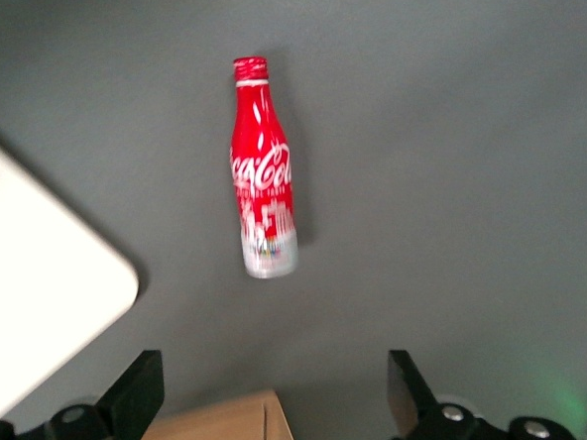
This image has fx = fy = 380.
Quick one: depth of the bottle at column 261, row 171?
A: 3 inches
B: 12 inches
C: 7 inches
B
Who's farther from the camera here, the surface at column 294, row 396 or the surface at column 397, row 373?
A: the surface at column 294, row 396
B: the surface at column 397, row 373
A
Between the surface at column 397, row 373 and the bottle at column 261, row 171, how far is it?
A: 39 inches
B: 18 inches
C: 9 inches
D: 4 inches
C
How far is the surface at column 120, row 99 from me, looking through this camera?
A: 20 inches
B: 13 inches
B
farther from camera: the surface at column 95, row 22 than the surface at column 191, row 317?
A: Yes
B: No
B
please estimate depth for the surface at column 13, row 173
A: 13 inches
B: 21 inches
C: 32 inches
A
Depth of the surface at column 307, row 238 from the viewer?
A: 29 inches
B: 15 inches
B
